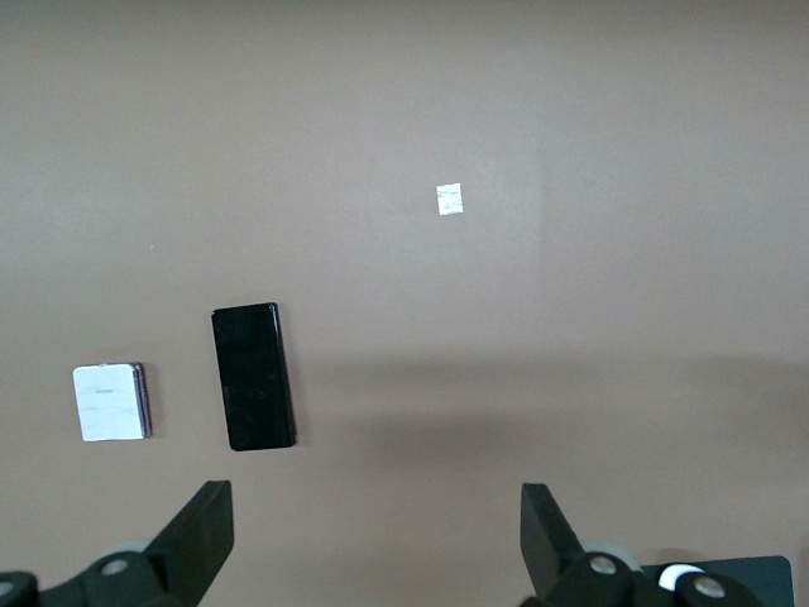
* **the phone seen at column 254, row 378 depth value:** 52.9 cm
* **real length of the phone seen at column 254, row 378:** 15.6 cm
